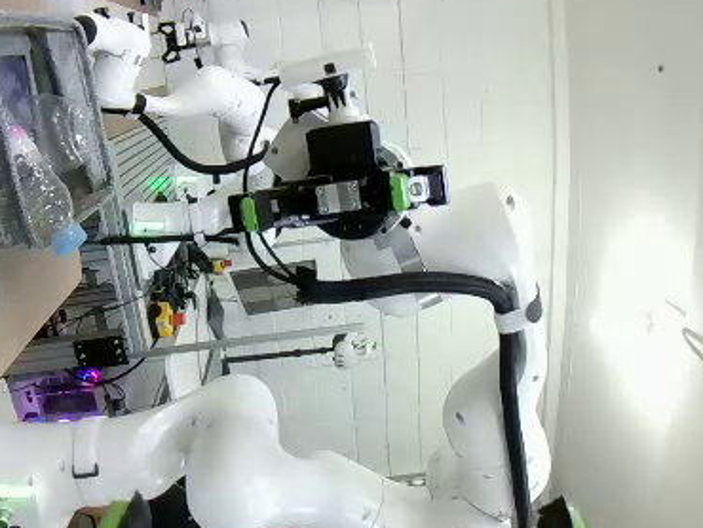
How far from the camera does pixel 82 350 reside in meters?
1.87

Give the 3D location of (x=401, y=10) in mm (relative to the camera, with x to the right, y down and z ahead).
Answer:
(261, -1270, 3295)

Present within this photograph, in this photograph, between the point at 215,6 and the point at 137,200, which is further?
the point at 215,6

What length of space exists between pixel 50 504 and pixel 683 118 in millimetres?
2554

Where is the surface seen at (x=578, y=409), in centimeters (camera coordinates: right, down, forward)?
(125.7, 77.1, 359.6)

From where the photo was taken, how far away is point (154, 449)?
0.77m

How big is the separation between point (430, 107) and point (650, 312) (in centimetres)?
147.5

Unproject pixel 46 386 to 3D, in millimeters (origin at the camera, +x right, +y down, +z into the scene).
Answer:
(-1115, 431, 2326)

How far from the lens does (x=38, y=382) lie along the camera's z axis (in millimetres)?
2317

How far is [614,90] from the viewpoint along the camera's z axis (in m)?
2.97

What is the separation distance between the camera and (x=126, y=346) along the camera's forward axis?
6.155ft

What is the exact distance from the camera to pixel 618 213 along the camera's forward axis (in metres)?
3.07

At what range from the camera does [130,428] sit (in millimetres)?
791

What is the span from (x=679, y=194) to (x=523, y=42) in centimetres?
127.3

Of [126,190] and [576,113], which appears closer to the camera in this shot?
[126,190]

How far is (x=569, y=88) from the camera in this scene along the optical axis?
344.8 centimetres

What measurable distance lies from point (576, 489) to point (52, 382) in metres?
2.81

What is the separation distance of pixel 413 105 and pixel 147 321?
2016mm

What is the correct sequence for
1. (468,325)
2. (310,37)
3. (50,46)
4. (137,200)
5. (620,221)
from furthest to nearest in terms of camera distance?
1. (468,325)
2. (310,37)
3. (620,221)
4. (137,200)
5. (50,46)

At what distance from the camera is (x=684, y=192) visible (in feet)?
8.20

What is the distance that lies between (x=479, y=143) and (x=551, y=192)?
0.49m

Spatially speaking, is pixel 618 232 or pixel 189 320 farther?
pixel 618 232

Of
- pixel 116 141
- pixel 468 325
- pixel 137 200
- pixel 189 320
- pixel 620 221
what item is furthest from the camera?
pixel 468 325
